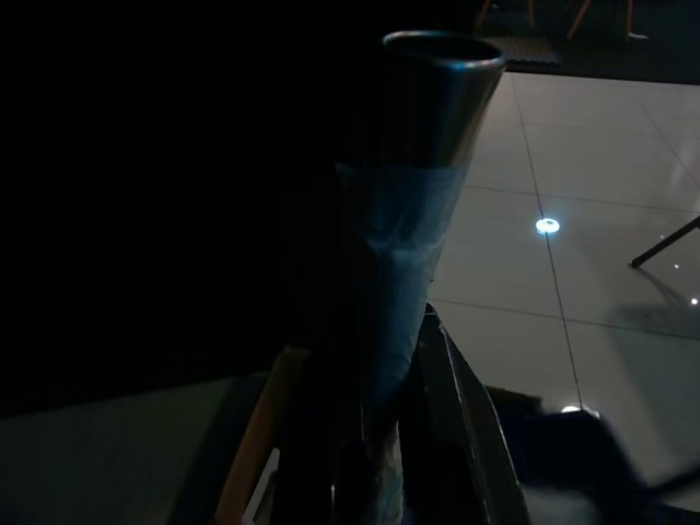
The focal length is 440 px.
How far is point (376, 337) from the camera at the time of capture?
2.85 inches

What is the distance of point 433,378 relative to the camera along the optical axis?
72 mm

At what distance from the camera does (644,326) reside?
39.87 inches

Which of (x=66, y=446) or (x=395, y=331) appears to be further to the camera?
(x=66, y=446)

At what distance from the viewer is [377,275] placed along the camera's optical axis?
0.069 meters

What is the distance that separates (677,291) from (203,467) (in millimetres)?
1159

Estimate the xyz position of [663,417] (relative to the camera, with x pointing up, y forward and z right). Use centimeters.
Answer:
(-29.6, 85.1, 60.4)

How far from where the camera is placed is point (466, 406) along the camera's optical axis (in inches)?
2.72

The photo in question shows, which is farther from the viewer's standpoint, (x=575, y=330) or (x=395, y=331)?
(x=575, y=330)

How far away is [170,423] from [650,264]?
1.229m

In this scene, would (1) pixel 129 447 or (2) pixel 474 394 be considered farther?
(1) pixel 129 447

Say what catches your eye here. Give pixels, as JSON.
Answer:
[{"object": "dustpan handle", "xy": [410, 219]}]

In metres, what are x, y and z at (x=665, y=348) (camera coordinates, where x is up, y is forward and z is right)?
(-0.185, 0.966, 0.691)

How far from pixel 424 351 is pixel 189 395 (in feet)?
2.990

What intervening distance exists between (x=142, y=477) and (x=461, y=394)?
0.892 metres

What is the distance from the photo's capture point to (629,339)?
98.4 cm

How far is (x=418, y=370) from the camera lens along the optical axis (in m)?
0.074

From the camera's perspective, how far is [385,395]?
7.7cm
